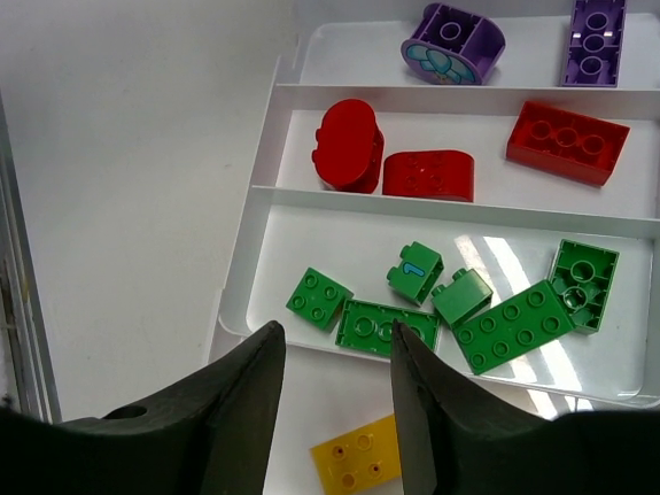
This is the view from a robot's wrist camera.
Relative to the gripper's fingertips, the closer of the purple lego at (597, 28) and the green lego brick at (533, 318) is the green lego brick.
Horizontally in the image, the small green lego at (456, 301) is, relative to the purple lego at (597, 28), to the left.
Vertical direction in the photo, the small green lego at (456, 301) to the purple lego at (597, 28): up.
